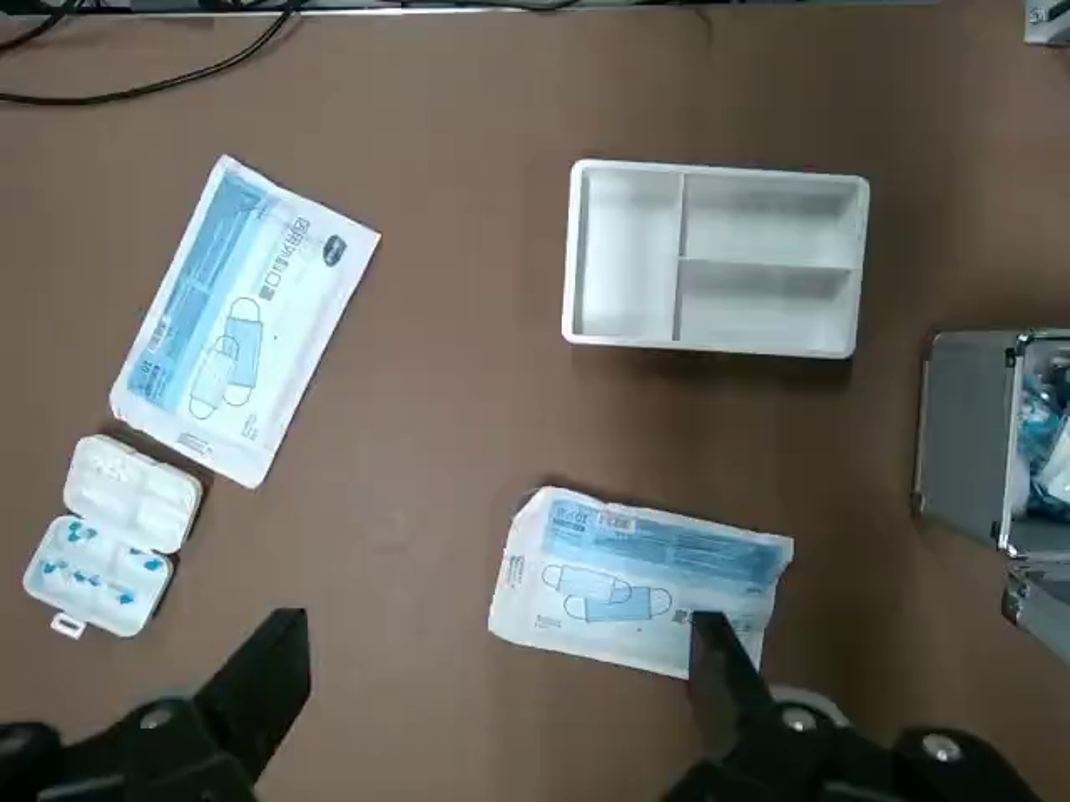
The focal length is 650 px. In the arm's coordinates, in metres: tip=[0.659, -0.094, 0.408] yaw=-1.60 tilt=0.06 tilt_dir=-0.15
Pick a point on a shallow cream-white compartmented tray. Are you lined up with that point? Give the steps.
Shallow cream-white compartmented tray: at (689, 258)
Going straight down, the gripper lands at: (533, 435)
Offset right in the image ≈ 0.131 m
Offset up in the image ≈ 0.150 m
Image right, in the arm's axes = (cos(yaw), sin(yaw)) = (cos(-1.60), sin(-1.60)) = (-0.029, -1.000)
Image up, in the arm's axes = (-sin(yaw), cos(yaw)) = (1.000, -0.029)
Move = offset right * image right + offset up * image up = 0.131 * (-0.029, -1.000) + 0.150 * (1.000, -0.029) = (0.146, -0.135) m
New position = tip + move = (0.659, -0.094) + (0.146, -0.135) = (0.805, -0.229) m
Length of the move = sqrt(0.146^2 + (-0.135)^2) = 0.199 m
Lined up (within 0.02 m)? 0.199 >= 0.02, so no
